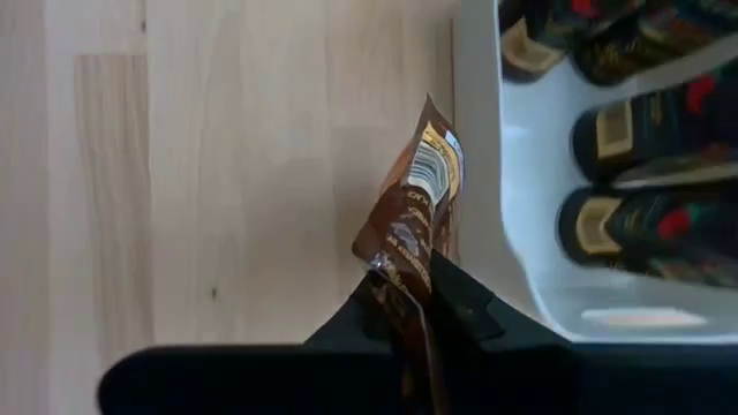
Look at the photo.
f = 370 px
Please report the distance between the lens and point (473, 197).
Approximately 7.5 inches
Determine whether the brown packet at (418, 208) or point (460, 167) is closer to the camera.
The brown packet at (418, 208)
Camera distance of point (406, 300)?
Approximately 3.0 inches
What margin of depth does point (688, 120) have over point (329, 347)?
Approximately 4.9 inches
